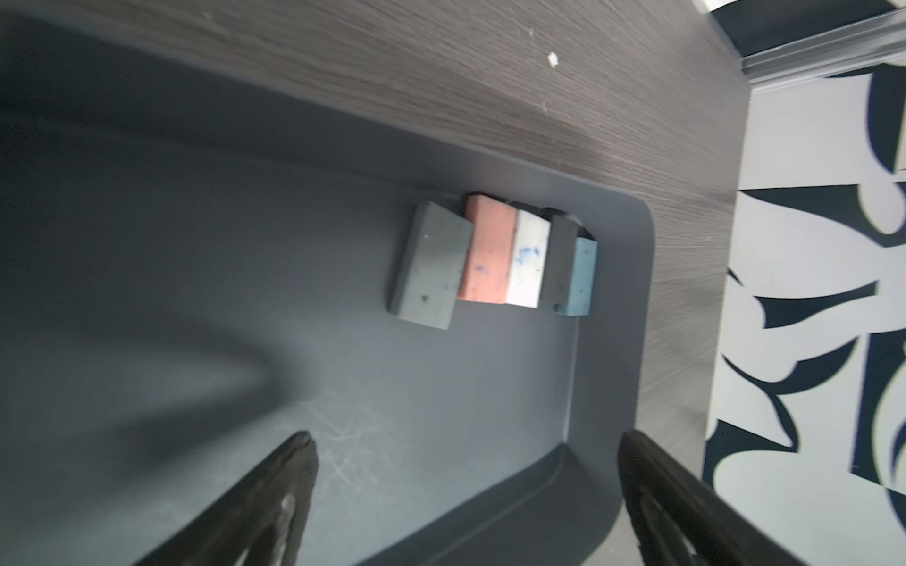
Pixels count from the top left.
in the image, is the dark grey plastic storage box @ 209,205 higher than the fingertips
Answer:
Yes.
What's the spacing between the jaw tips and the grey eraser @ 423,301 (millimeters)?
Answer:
52 mm.
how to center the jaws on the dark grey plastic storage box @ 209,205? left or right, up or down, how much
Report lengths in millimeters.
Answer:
Left: 72 mm / up: 63 mm.
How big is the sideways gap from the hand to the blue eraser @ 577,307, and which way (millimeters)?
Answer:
Right: 71 mm.
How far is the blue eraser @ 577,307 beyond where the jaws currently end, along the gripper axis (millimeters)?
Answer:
100 mm.
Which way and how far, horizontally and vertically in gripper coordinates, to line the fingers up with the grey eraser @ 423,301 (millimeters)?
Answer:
Left: 15 mm / up: 22 mm.
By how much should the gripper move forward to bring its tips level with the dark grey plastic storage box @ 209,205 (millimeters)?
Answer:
26 mm.
